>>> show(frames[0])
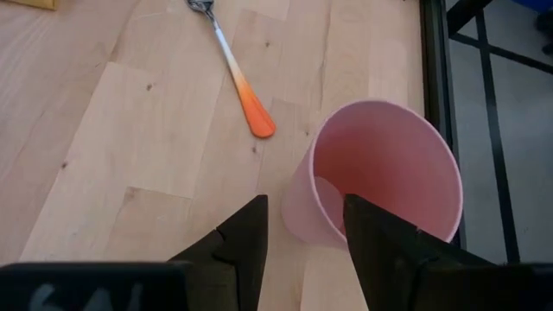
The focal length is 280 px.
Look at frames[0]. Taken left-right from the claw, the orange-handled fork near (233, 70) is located 5.0 centimetres left.
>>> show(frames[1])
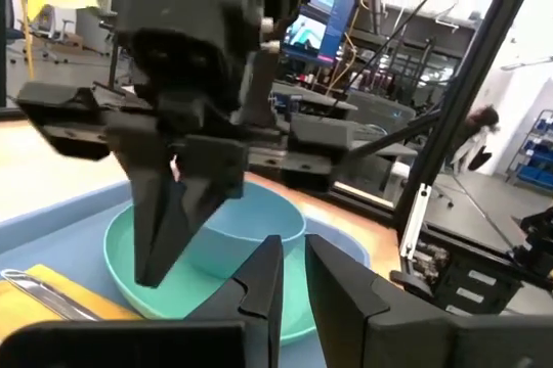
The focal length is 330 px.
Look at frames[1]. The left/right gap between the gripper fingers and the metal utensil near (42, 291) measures 19.0 centimetres left.
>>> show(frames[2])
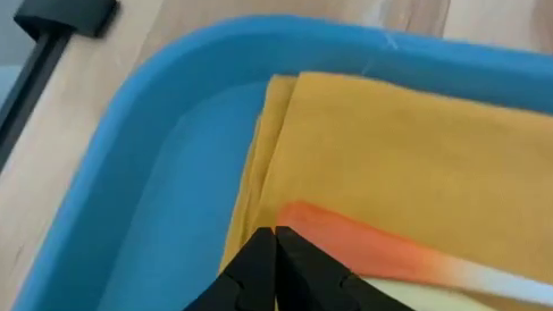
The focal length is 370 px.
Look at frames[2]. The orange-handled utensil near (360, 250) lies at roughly 11.9 centimetres from the camera.
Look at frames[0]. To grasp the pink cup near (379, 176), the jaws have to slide right.
